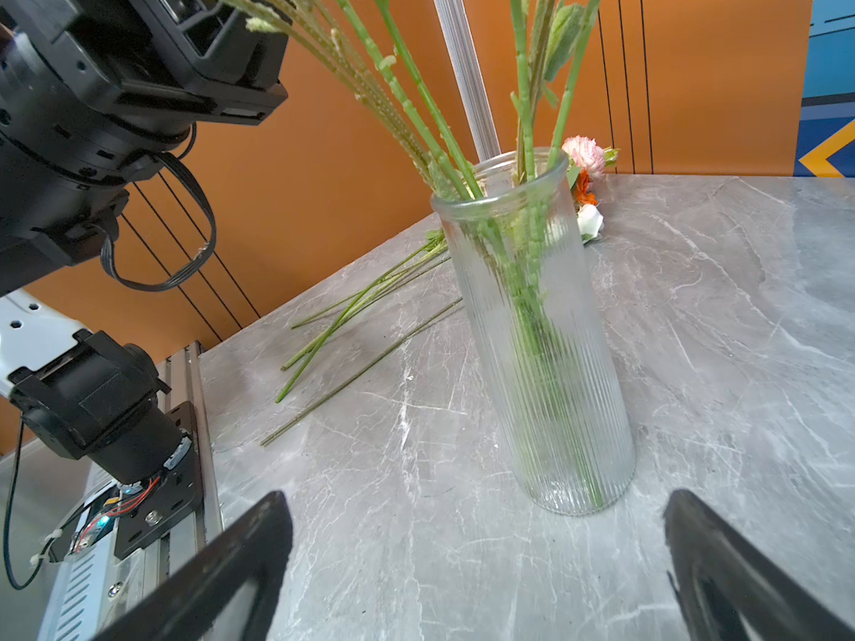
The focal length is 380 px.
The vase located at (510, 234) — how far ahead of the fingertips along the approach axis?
Close to 97 millimetres.

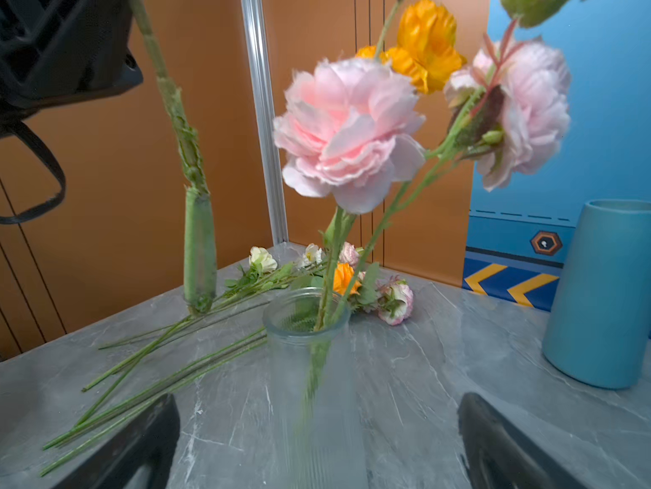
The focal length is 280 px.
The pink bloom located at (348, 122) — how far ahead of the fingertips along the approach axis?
Close to 70 millimetres.

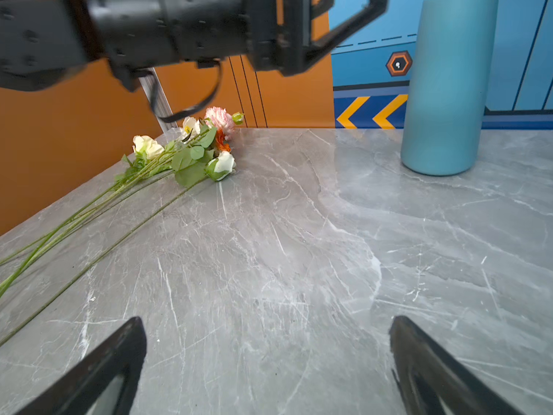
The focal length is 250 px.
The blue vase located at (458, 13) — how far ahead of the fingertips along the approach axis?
Close to 259 millimetres.

